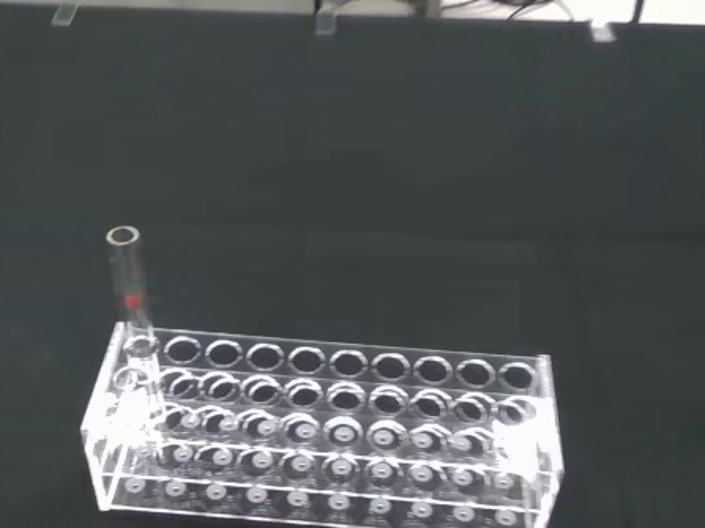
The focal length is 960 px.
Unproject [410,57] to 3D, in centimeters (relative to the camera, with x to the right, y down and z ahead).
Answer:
(5.6, -19.9, 93.9)

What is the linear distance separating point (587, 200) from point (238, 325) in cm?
30.9

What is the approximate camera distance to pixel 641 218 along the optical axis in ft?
2.538

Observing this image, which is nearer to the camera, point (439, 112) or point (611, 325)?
point (611, 325)

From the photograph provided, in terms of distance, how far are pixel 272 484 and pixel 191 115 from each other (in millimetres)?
407

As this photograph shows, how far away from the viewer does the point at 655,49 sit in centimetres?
96.8

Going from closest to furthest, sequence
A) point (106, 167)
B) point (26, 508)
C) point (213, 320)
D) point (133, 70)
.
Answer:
point (26, 508) < point (213, 320) < point (106, 167) < point (133, 70)

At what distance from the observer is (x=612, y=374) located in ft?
2.129

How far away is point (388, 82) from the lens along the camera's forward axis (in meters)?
0.906

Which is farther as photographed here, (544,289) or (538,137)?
(538,137)

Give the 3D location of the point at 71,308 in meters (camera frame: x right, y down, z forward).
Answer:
(-0.196, 0.031, 0.666)

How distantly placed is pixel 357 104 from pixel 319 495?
42.7 centimetres

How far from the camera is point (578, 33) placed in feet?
3.232

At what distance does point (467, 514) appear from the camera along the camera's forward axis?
1.777 feet

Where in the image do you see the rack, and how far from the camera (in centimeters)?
(324, 429), 55.1 centimeters

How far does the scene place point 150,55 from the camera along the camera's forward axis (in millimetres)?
919

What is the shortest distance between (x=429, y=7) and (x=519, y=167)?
61.90 inches

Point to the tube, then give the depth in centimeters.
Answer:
(130, 290), 52.4 centimeters

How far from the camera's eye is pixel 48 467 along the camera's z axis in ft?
1.858
